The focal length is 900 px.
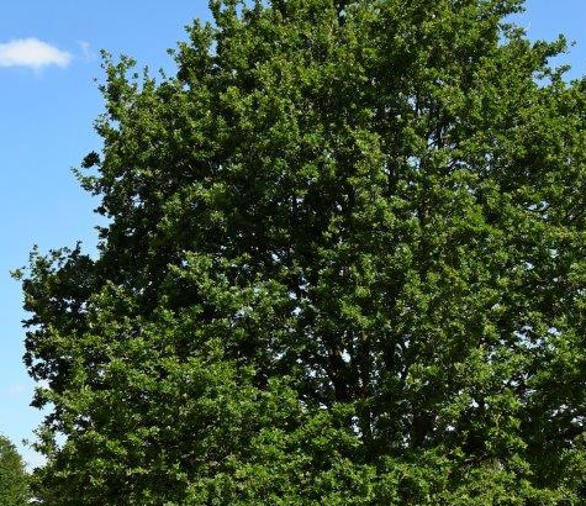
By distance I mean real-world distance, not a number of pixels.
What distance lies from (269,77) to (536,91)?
29.1ft

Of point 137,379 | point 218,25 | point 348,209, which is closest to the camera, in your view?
point 137,379

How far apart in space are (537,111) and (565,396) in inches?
353

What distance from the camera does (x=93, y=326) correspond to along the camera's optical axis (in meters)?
26.3

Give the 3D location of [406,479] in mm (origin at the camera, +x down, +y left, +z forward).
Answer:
(5713, -2862, 22387)

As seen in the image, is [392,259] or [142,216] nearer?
[392,259]

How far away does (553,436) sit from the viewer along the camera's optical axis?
25296 mm

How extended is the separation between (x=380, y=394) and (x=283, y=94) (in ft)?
31.3

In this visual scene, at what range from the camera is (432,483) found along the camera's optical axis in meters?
22.5

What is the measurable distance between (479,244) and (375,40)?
762 centimetres

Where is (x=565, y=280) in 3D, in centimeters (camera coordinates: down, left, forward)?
(80, -793, 2546)

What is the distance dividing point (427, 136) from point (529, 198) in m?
4.10

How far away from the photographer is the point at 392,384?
2368cm

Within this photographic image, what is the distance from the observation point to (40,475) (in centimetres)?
2547

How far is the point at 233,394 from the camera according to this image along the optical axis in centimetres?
2290

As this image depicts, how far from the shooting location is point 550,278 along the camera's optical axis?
2582cm

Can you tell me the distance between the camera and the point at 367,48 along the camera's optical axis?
89.7 ft

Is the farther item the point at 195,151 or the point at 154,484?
the point at 195,151

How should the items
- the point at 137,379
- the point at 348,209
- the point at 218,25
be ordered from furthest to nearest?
1. the point at 218,25
2. the point at 348,209
3. the point at 137,379

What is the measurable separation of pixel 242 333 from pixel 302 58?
31.3ft

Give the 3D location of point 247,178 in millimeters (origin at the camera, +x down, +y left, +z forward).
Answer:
(-2211, 1322, 26880)

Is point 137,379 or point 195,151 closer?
point 137,379

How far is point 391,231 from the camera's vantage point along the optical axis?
80.3 feet
